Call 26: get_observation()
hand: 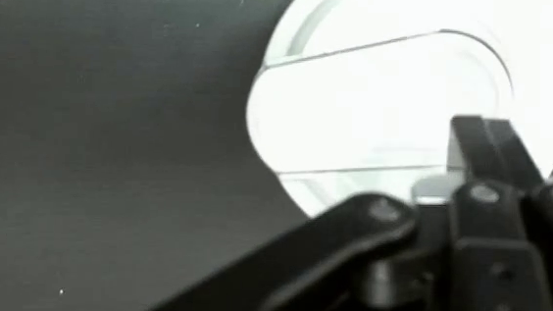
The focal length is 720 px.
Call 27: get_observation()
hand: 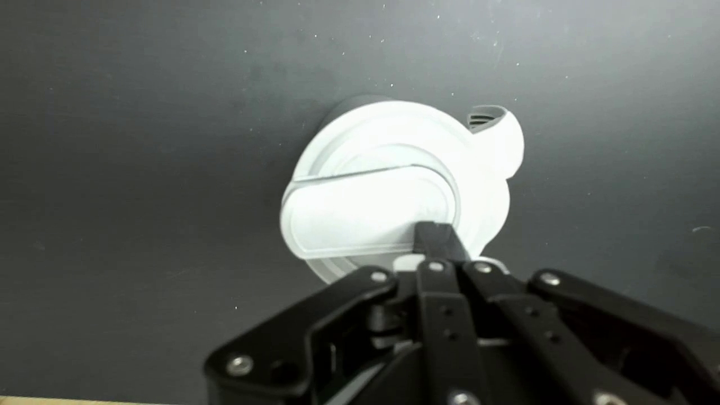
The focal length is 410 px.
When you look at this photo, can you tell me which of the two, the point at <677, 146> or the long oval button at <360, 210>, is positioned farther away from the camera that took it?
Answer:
the point at <677, 146>
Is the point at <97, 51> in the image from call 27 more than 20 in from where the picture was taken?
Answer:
no
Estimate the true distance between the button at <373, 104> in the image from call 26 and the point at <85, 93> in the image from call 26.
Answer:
11.1 in
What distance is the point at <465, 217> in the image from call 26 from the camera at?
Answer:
4.7 in
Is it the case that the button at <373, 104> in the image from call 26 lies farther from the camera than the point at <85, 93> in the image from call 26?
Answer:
no
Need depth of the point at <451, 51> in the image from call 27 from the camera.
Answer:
14.8 in
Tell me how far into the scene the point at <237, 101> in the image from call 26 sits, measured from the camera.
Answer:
16.9 in
